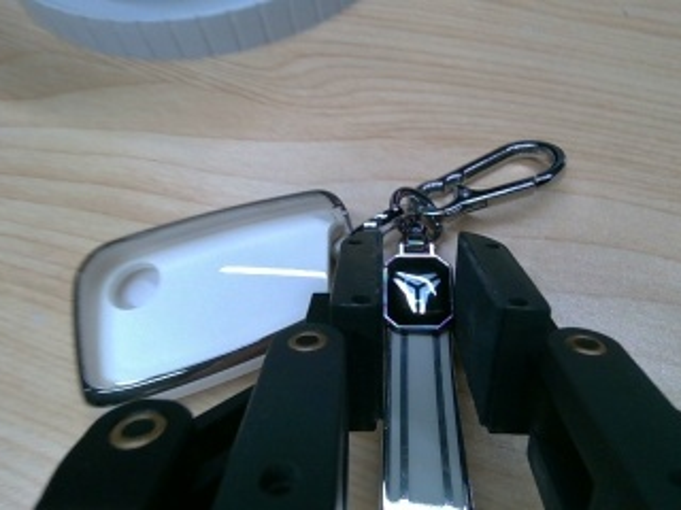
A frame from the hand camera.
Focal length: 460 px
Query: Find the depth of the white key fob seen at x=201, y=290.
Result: 12.2 centimetres
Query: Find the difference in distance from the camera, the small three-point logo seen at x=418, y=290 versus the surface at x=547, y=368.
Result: 2.9 centimetres
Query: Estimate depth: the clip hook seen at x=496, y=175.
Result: 13.3 centimetres
